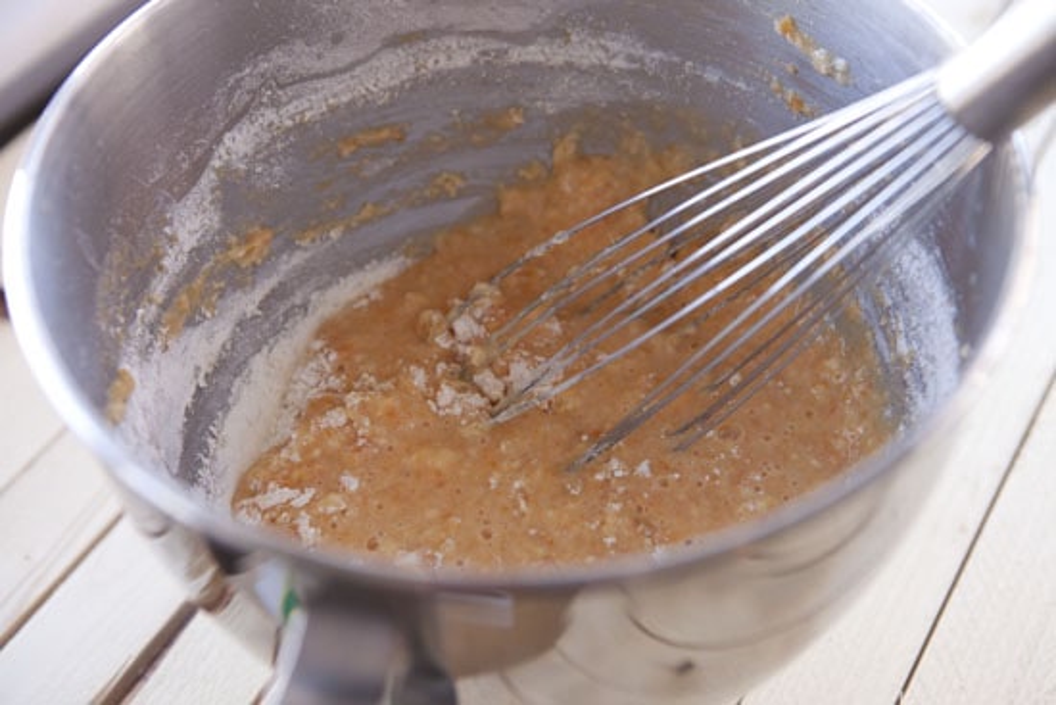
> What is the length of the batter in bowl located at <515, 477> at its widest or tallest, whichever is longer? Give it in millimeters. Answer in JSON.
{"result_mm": 155}
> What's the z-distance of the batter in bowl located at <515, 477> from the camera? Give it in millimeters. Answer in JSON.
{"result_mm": 372}
